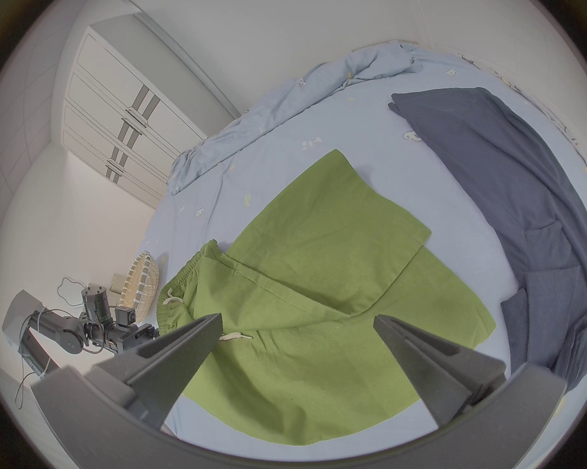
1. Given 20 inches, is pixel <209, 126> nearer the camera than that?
Nope
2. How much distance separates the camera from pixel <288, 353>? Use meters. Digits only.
0.171
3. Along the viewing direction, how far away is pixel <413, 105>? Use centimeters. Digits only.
25.2
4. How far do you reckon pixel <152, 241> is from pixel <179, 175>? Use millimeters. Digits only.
408
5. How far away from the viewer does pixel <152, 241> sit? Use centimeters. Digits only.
70.1
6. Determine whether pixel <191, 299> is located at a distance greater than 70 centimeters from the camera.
Nope
